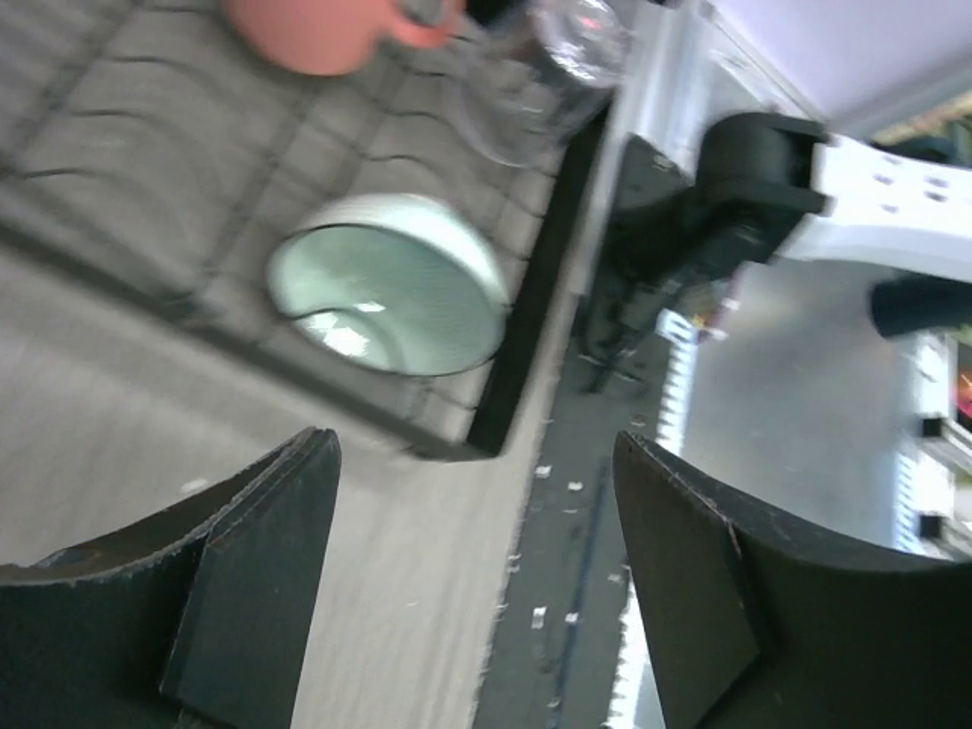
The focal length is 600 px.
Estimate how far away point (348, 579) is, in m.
0.32
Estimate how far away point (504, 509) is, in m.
0.38
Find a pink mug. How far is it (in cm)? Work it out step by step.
Location: (309, 37)
Edge pixels: (243, 37), (448, 37)
Size in pixels = 448 - 243 = 205 px
True size ~ 11.0 cm
Distance = focal length * true size / size in pixels = 600 * 11.0 / 205 = 32.2 cm
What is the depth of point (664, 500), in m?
0.11
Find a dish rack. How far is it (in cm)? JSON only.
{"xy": [167, 155], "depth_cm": 29.8}
